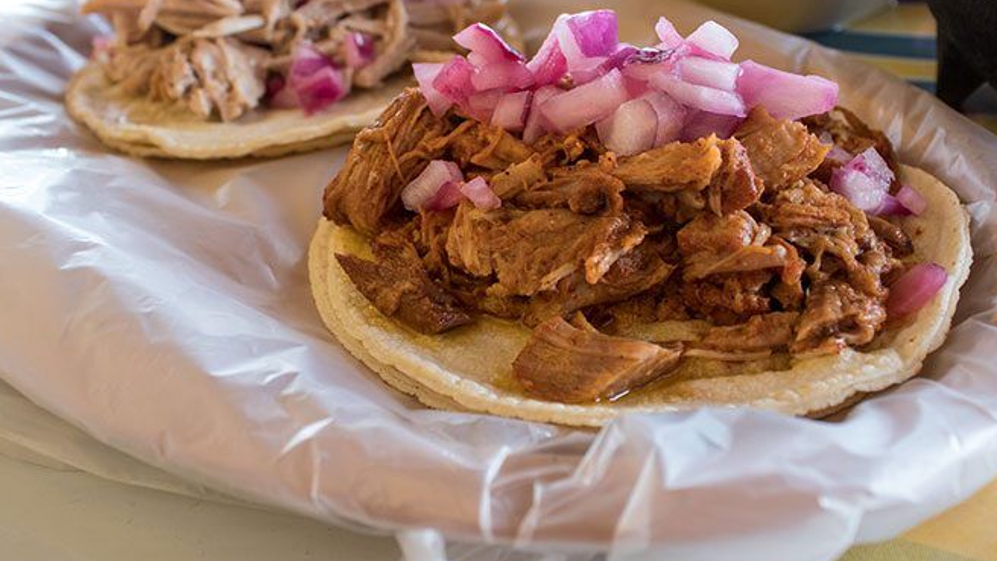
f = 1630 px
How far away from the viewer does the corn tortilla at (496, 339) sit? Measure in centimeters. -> Roughly 37.7 centimeters from the viewpoint.
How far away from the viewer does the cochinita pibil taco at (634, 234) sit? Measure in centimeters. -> Roughly 36.8 centimeters from the viewpoint.
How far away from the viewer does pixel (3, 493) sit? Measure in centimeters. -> Roughly 34.6 centimeters from the viewpoint.
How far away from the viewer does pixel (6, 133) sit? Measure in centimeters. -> Roughly 45.9 centimeters from the viewpoint.
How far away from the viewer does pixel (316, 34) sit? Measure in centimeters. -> Roughly 49.8 centimeters from the viewpoint.
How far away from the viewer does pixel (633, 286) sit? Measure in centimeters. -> Roughly 37.1 centimeters from the viewpoint.
